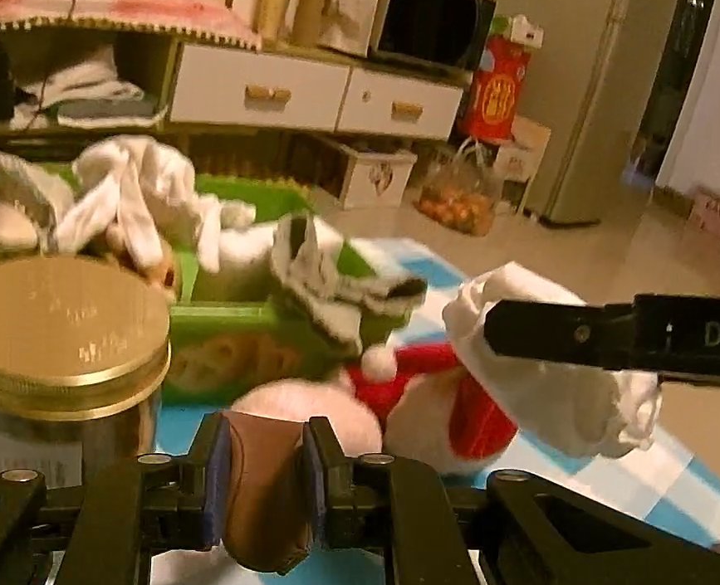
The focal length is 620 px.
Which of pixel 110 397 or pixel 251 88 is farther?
pixel 251 88

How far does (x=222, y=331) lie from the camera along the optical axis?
0.312 metres

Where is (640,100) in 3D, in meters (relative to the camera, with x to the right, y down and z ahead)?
(1.071, -0.702, 2.085)

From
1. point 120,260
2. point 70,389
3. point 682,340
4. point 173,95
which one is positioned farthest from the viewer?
point 173,95

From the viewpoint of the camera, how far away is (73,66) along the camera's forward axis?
1.060 meters

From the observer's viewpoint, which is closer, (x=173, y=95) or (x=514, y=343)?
(x=514, y=343)

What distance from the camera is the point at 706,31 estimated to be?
3.121 meters

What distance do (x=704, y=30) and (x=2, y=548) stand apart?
4.096 m

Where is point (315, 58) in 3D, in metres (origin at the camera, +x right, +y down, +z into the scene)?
(-0.091, -0.537, 1.356)

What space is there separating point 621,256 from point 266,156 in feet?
4.219

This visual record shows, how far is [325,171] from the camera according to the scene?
5.441 ft

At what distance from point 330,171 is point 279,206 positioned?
118.0cm

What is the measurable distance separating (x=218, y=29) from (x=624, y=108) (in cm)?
152.3

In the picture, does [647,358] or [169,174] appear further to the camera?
[169,174]

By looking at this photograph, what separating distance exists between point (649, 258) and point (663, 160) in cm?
169.0

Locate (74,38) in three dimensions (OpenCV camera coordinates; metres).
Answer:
(-0.564, -0.521, 1.087)

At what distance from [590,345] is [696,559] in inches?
3.70

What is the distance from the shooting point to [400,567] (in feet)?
0.231

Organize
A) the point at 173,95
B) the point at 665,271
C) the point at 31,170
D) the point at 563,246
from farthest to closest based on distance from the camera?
1. the point at 665,271
2. the point at 563,246
3. the point at 173,95
4. the point at 31,170

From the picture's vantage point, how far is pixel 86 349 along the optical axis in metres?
0.181

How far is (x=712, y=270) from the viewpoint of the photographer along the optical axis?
2432mm

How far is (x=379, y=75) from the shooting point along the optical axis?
1505 millimetres

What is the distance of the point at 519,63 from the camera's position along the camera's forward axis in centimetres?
187.1
